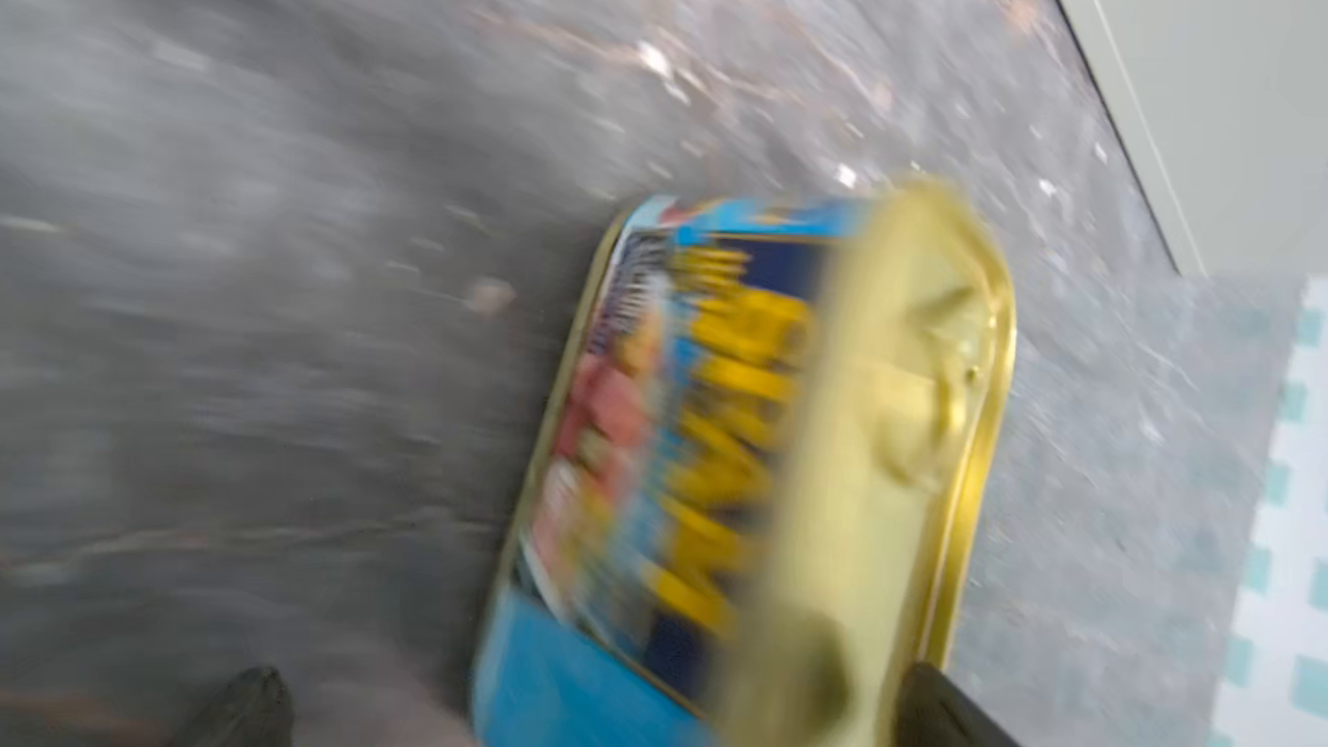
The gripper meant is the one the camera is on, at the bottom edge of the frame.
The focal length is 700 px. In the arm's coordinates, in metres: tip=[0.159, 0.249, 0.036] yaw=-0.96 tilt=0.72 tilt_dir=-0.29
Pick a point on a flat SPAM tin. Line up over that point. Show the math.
Flat SPAM tin: at (743, 531)
Spot straight below the gripper: (582, 715)
Error right in the image: about 0.010 m
Error up in the image: about 0.027 m
Image right, in the arm's axes = (cos(yaw), sin(yaw)) = (cos(-0.96), sin(-0.96)) = (0.574, -0.819)
Image up, in the arm's axes = (-sin(yaw), cos(yaw)) = (0.819, 0.574)
Move = error right * image right + error up * image up = 0.010 * (0.574, -0.819) + 0.027 * (0.819, 0.574) = (0.028, 0.007) m
New position = tip + move = (0.159, 0.249) + (0.028, 0.007) = (0.187, 0.256) m
Length of the move = sqrt(0.028^2 + 0.007^2) = 0.029 m
Lined up before the move (within 0.02 m)? 0.029 >= 0.02, so no
